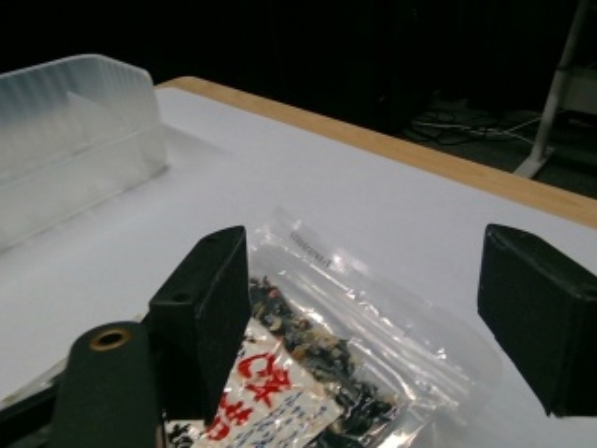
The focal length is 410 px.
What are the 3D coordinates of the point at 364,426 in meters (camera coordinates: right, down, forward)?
(0.031, 0.095, 0.188)

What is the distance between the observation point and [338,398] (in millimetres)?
199

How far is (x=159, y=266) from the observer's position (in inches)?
12.38

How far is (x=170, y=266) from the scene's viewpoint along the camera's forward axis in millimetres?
313

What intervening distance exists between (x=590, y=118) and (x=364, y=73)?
1061mm

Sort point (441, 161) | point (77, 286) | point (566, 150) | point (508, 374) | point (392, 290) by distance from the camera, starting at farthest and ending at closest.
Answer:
point (566, 150) → point (441, 161) → point (77, 286) → point (392, 290) → point (508, 374)

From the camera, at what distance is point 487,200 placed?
1.119ft

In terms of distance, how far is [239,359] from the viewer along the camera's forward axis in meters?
0.220

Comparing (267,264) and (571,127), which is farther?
(571,127)

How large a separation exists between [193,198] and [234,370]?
0.203 meters

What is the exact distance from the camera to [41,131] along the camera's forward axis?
44.3cm

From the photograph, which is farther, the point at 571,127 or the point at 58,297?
the point at 571,127

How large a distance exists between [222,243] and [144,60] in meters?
1.456

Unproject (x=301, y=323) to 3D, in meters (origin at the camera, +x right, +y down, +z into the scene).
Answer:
(0.002, 0.058, 0.238)

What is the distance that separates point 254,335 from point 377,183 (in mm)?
200

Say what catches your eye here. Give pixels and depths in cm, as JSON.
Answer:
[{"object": "translucent white plastic bin", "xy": [38, 148], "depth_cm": 44.7}]

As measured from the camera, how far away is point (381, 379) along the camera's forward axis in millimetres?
208

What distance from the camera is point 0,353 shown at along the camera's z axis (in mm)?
265
